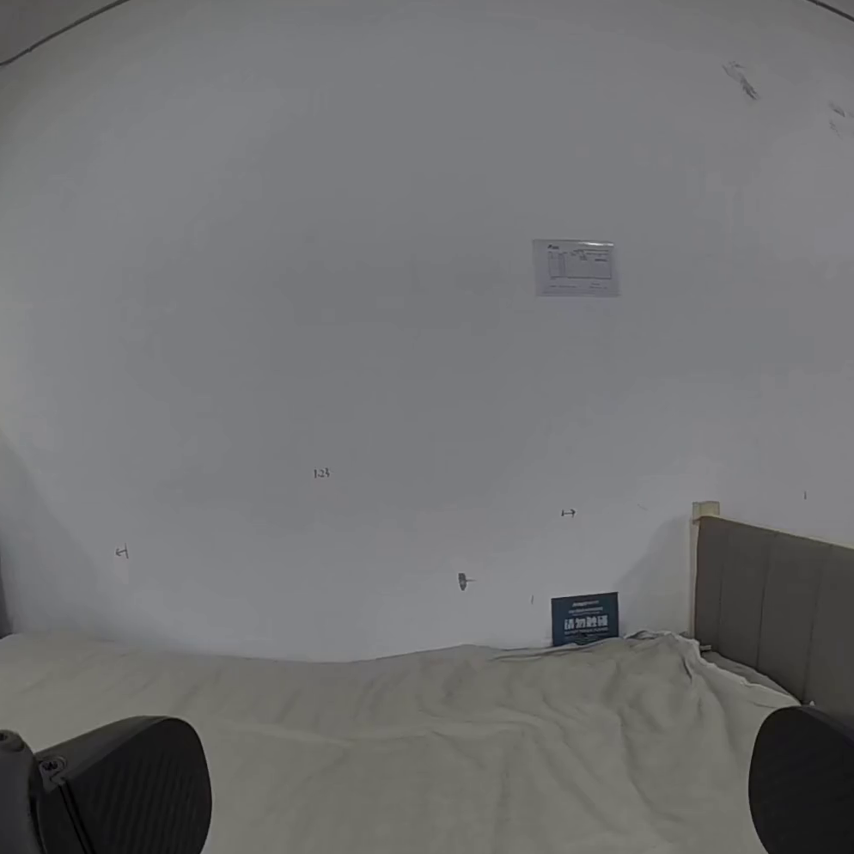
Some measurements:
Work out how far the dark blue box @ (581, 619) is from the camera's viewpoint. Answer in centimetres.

121.5

